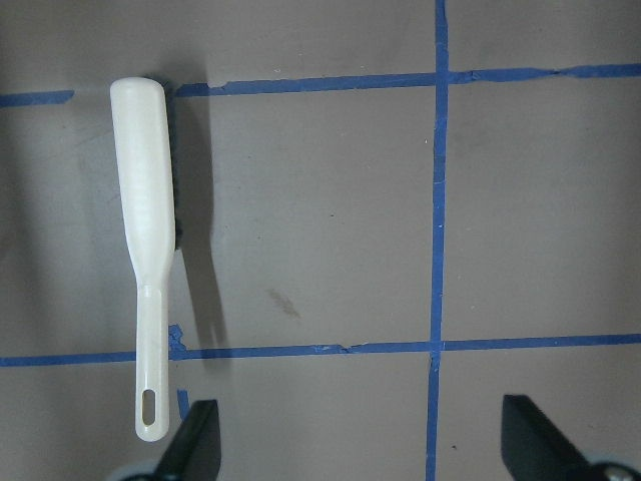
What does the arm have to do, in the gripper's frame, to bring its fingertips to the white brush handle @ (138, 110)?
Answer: left: 144 millimeters, up: 131 millimeters and forward: 189 millimeters
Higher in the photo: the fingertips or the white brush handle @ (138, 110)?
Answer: the white brush handle @ (138, 110)
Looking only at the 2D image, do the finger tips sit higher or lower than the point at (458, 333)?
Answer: lower
